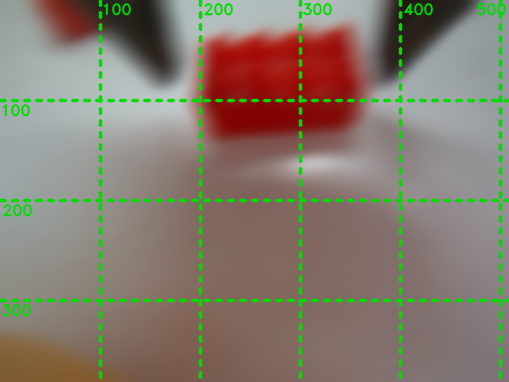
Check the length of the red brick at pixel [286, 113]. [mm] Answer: 63 millimetres.
